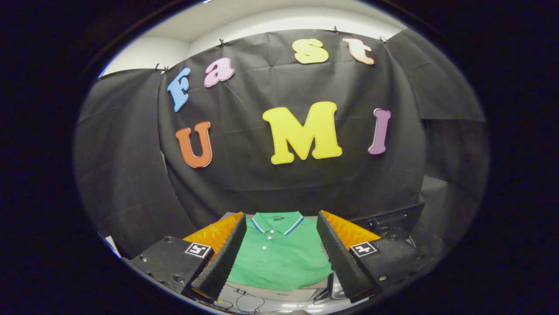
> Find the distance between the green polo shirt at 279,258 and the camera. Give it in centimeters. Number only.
24.5
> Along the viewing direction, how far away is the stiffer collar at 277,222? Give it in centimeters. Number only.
39.3
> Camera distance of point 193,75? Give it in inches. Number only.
24.9
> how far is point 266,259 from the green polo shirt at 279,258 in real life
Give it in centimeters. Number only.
3.2
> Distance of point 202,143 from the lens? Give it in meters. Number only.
0.743
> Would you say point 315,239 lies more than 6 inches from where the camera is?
Yes.
